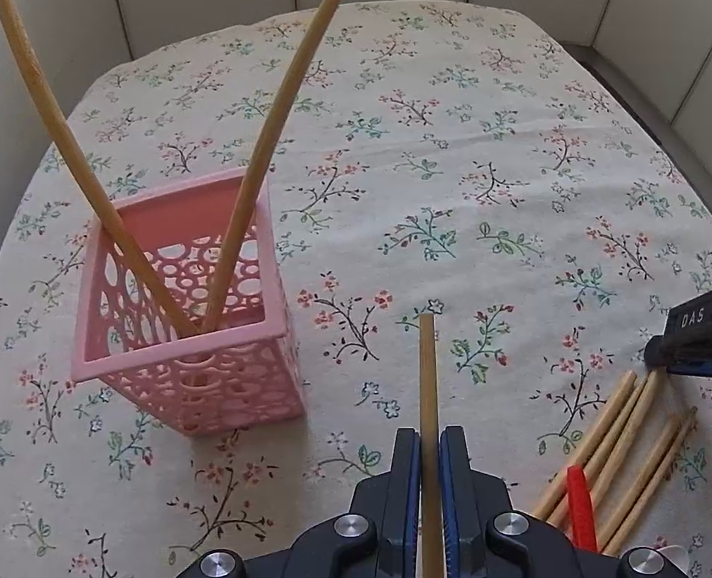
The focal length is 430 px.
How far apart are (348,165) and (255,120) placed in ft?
0.350

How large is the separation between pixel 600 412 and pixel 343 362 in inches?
5.84

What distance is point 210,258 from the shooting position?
201 mm

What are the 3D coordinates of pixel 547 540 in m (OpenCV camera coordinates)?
(0.034, 0.047, 0.065)

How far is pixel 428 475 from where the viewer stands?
112 millimetres

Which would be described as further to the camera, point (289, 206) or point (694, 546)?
point (289, 206)

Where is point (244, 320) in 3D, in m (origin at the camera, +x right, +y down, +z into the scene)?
(-0.065, 0.017, 0.246)

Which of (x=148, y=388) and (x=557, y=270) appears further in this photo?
(x=557, y=270)

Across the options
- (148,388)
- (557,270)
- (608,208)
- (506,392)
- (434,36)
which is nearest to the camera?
(148,388)

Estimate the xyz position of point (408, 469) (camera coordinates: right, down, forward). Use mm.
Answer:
(12, 43, 96)

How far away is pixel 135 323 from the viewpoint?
6.91 inches

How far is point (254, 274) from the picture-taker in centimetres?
21.9

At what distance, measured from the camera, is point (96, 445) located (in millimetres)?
205

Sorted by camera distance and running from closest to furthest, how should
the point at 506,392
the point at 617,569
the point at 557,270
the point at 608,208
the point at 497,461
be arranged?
the point at 617,569
the point at 497,461
the point at 506,392
the point at 557,270
the point at 608,208

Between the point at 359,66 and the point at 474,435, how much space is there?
1.191 feet

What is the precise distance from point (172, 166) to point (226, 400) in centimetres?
23.4

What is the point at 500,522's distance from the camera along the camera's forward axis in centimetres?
7.2

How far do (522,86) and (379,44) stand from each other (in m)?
0.161

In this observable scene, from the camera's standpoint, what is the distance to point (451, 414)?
0.215 metres

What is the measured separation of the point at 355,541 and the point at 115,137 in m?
0.421

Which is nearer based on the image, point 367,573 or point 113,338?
point 367,573

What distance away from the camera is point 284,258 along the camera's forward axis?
0.269 m

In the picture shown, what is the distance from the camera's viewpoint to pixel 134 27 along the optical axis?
2.543 feet
